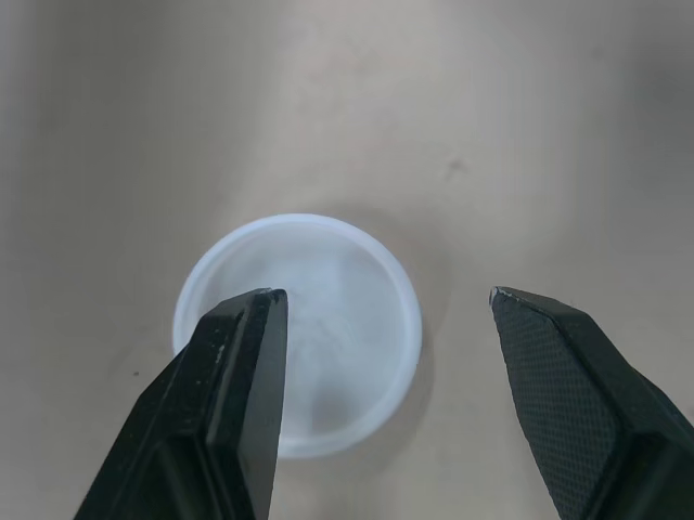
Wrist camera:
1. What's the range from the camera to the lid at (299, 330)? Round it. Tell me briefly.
Roughly 12 centimetres.
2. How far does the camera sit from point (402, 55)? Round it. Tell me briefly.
Point (402, 55) sits about 14 centimetres away.
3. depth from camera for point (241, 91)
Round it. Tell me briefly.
Its depth is about 13 centimetres.
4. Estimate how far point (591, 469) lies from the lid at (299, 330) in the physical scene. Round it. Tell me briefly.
Best guess: 8 centimetres.
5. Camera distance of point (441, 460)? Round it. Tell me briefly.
12 centimetres.
